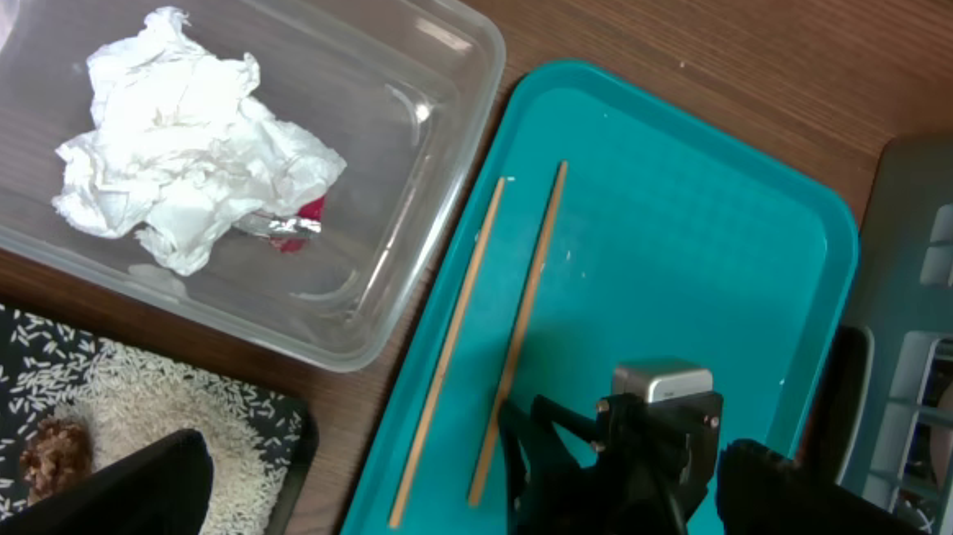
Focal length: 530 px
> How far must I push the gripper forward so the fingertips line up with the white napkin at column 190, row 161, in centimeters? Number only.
19.8
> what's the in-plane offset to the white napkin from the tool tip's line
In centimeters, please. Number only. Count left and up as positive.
[14.2, 0.4]
